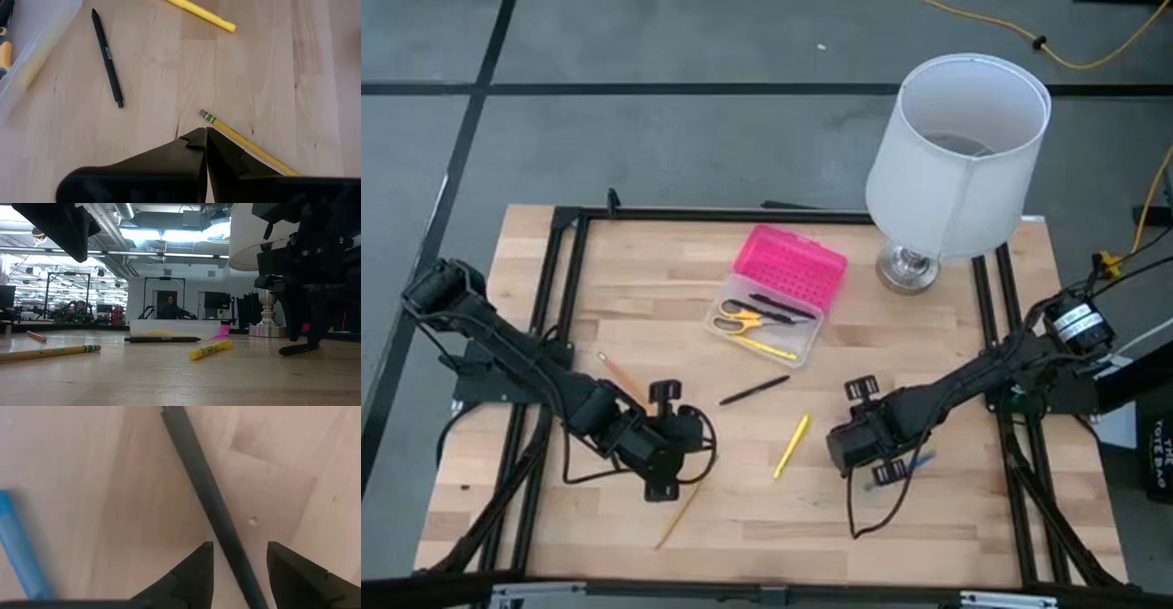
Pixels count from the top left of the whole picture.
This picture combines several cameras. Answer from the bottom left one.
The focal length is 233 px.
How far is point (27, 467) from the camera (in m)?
0.09
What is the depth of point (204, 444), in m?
0.10
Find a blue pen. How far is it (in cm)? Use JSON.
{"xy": [14, 545], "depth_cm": 9.7}
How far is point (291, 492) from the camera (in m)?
0.11
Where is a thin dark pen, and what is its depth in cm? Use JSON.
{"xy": [208, 511], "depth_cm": 10.5}
